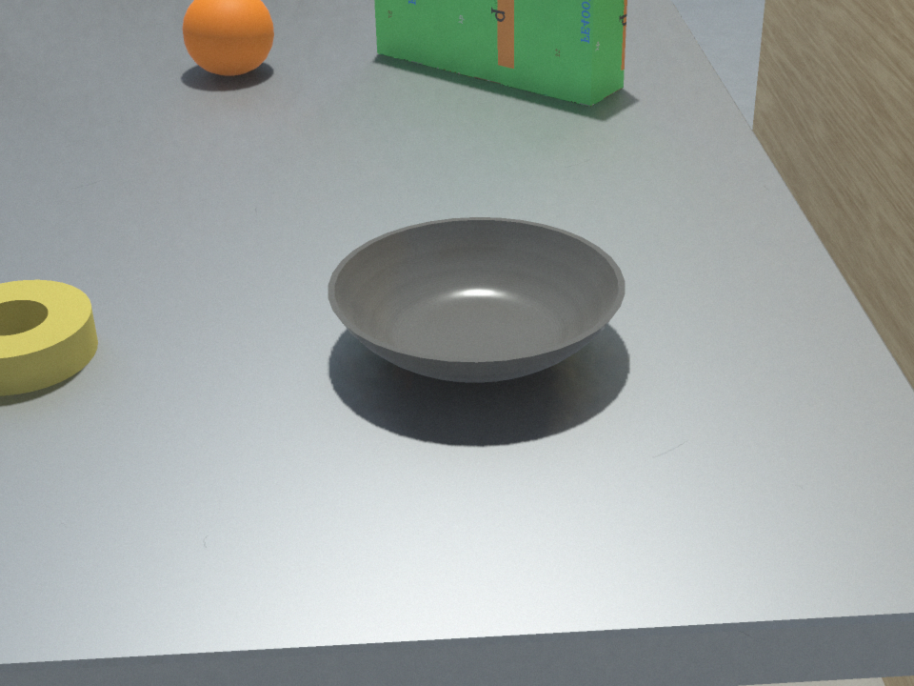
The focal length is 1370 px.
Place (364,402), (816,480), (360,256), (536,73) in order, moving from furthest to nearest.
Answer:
1. (536,73)
2. (360,256)
3. (364,402)
4. (816,480)

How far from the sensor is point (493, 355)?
1.995 feet

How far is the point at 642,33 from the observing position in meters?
0.983

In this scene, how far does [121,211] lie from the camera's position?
751 mm

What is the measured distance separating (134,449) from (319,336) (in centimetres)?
11.0

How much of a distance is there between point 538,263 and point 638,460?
14.1cm

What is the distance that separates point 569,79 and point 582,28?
0.118 feet

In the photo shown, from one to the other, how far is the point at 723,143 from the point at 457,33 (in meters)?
0.202

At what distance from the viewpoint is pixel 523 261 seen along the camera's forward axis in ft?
2.157

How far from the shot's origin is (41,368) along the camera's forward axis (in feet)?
1.954

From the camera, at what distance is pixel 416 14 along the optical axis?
0.921 metres

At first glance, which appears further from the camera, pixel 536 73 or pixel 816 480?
pixel 536 73

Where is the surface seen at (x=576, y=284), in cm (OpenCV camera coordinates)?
(5.6, -2.7, 63.7)

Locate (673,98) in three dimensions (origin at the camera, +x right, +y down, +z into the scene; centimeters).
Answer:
(13.9, -15.6, 87.6)

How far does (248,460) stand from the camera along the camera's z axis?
0.552 meters

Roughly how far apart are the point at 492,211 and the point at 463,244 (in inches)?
3.31

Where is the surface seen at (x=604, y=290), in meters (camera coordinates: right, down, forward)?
(0.066, -0.024, 0.618)

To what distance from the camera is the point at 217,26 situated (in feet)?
2.920

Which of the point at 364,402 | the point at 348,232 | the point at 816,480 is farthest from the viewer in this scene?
the point at 348,232

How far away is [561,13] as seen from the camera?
84.8cm

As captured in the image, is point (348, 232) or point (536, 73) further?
point (536, 73)

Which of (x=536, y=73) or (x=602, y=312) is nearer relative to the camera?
(x=602, y=312)

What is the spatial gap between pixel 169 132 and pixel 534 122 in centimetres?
22.5
